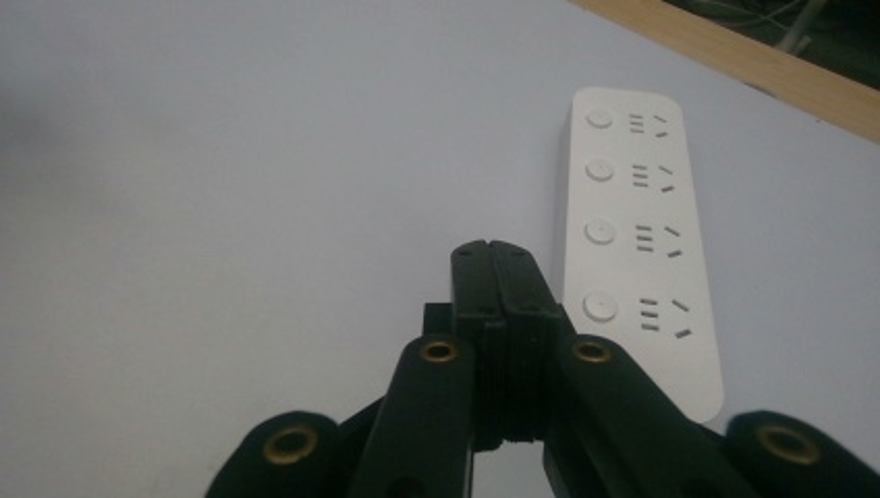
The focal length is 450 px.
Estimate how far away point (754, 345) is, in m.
0.23
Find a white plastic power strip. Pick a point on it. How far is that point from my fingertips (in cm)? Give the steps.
Where the fingertips would meet: pixel (475, 275), depth ≈ 11.2 cm
White plastic power strip: pixel (634, 285), depth ≈ 20.8 cm
Forward = object depth − fingertip depth = 20.8 − 11.2 = 9.6 cm
Right of the fingertips ≈ 8.1 cm
Down from the fingertips ≈ 1.0 cm
Distance = √(forward² + right² + down²) = √(9.6² + 8.1² + 1.0²) = 12.6 cm
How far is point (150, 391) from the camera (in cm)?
21.2
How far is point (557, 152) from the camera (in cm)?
29.8
